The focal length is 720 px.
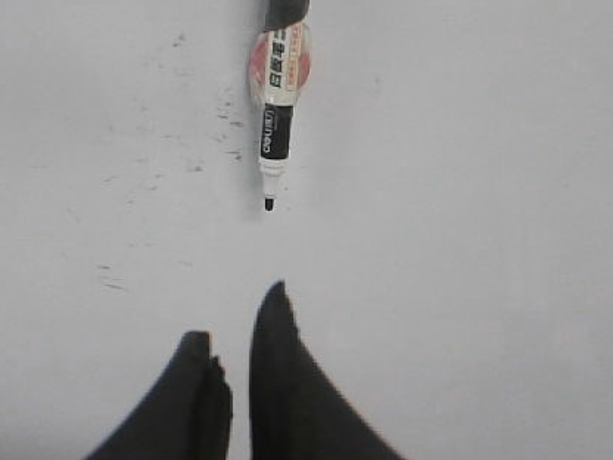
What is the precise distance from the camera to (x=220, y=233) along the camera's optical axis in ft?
1.307

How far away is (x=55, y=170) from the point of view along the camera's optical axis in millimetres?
377

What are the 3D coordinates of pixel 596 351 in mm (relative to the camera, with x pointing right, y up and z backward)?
(167, -70, -441)

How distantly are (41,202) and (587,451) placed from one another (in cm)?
36.1

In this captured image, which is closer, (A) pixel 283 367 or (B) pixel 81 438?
(A) pixel 283 367

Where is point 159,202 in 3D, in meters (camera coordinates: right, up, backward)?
(-0.080, 0.015, -0.389)

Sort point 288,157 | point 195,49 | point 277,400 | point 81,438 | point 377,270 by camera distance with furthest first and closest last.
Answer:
1. point 81,438
2. point 377,270
3. point 288,157
4. point 195,49
5. point 277,400

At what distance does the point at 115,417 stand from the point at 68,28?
239 millimetres

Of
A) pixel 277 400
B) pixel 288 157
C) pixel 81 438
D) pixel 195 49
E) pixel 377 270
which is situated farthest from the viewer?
pixel 81 438

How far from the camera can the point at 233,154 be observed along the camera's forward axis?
380mm

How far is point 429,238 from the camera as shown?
406mm

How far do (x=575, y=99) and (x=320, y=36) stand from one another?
0.436 ft

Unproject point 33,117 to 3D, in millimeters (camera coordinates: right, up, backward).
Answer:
(-142, 59, -364)

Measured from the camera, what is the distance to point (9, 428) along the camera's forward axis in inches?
17.51

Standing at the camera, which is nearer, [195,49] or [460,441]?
[195,49]

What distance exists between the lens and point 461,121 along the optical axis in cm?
38.0

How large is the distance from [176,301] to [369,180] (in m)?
0.131

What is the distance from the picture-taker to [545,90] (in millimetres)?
376

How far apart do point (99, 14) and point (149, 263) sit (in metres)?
0.138

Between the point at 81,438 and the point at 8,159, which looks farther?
the point at 81,438

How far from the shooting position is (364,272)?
0.413 meters

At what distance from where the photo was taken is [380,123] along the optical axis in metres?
0.377

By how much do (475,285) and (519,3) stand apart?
15.4 centimetres
